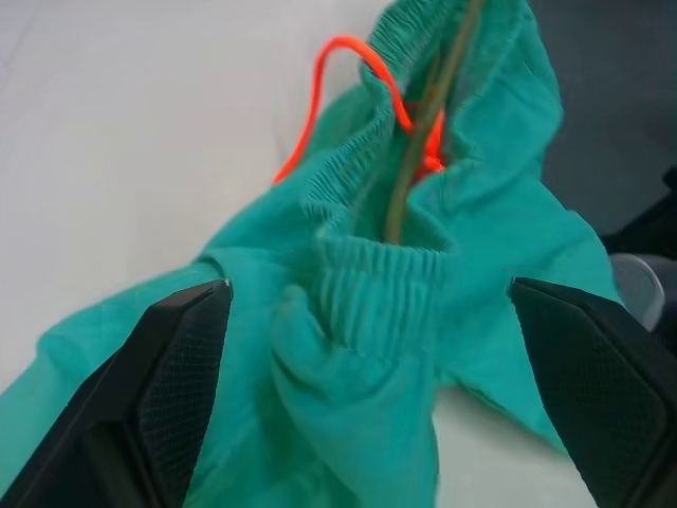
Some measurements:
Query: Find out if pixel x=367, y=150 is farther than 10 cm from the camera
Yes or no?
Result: Yes.
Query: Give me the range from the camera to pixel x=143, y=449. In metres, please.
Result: 0.061
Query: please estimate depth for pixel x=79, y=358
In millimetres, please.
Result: 126
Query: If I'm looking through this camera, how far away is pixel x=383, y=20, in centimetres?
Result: 19.6
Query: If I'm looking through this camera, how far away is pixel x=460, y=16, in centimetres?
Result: 20.4
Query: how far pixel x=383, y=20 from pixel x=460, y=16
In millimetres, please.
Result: 41
